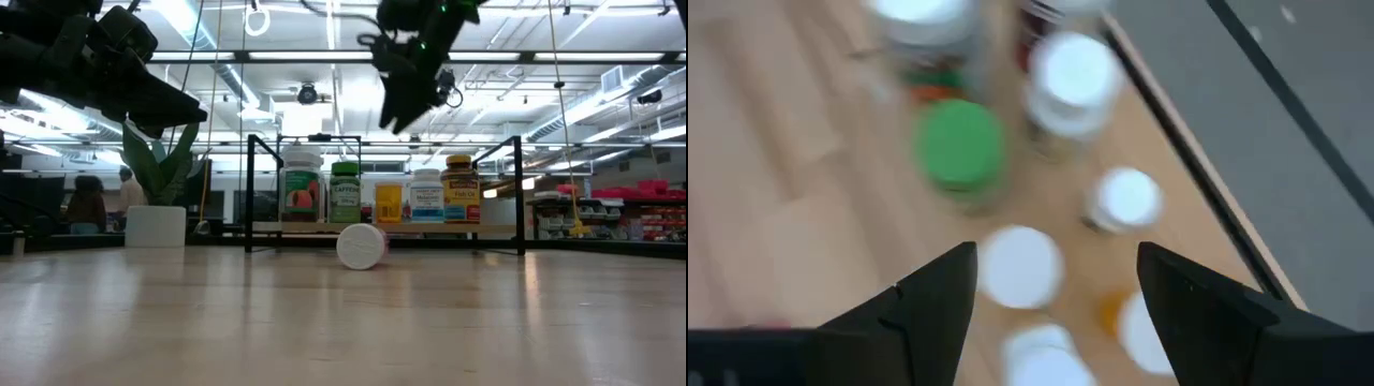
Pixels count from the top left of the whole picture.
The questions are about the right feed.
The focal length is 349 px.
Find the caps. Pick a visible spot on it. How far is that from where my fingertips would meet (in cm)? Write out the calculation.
Where the fingertips would meet: pixel (1062, 254), depth ≈ 10.9 cm
Caps: pixel (961, 145), depth ≈ 17.2 cm
Forward = object depth - fingertip depth = 17.2 - 10.9 = 6.3 cm
Right of the fingertips ≈ -4.4 cm
Down from the fingertips ≈ -4.3 cm
Total distance = √(forward² + right² + down²) = √(6.3² + (-4.4)² + (-4.3)²) = 8.8 cm
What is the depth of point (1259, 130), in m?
1.146
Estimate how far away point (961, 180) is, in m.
0.169
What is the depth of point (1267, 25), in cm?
129.9
